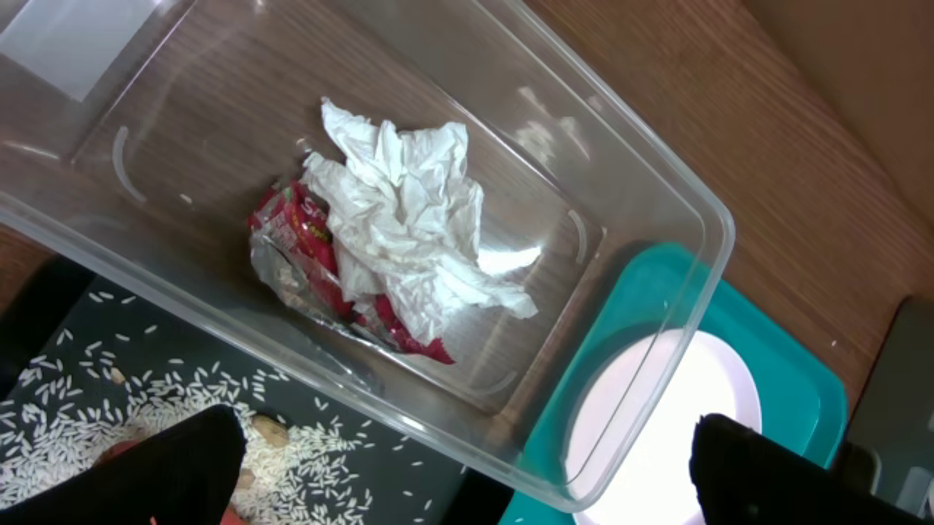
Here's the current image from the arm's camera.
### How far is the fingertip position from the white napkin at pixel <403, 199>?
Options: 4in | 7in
7in

